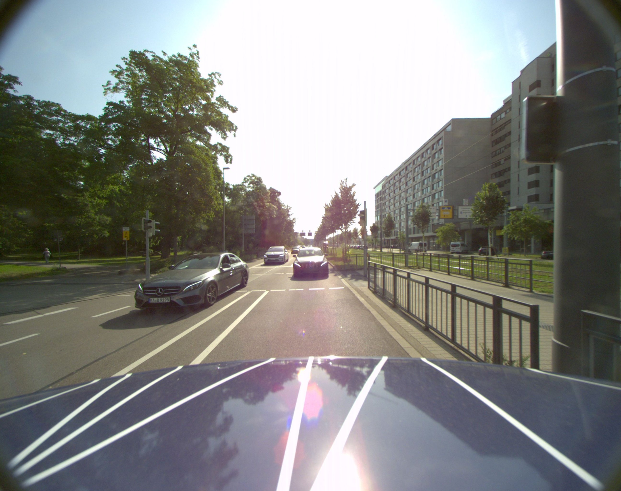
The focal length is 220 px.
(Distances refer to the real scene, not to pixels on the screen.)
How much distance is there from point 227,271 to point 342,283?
15.6 ft

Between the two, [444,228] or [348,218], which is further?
[444,228]

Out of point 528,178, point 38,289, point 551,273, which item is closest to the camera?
point 528,178

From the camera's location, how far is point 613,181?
1.55 m

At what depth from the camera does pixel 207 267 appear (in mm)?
8504

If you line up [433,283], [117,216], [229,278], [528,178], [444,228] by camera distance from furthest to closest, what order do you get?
[444,228] → [117,216] → [433,283] → [229,278] → [528,178]

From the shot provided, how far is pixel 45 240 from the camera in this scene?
31596 millimetres

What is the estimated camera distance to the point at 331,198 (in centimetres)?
1886

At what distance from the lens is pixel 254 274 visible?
13.6 meters

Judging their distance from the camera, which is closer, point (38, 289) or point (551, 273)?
point (38, 289)

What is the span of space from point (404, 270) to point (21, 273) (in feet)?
82.0

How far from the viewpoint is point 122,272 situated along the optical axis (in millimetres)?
13743

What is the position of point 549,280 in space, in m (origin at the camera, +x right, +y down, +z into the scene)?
(10.18, 1.37, 9.33)

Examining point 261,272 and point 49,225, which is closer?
point 261,272

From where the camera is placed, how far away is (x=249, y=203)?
28282 millimetres

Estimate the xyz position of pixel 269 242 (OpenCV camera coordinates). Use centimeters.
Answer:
(-910, -129, 4699)

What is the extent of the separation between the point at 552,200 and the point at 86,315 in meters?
64.6

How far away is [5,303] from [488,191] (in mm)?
28863

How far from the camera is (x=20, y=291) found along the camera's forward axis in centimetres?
934

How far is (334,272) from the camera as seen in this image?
13.1m

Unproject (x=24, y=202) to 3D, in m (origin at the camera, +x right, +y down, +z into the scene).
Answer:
(-18.06, -2.82, 13.71)

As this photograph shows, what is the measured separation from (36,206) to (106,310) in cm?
1219

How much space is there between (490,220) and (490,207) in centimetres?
115
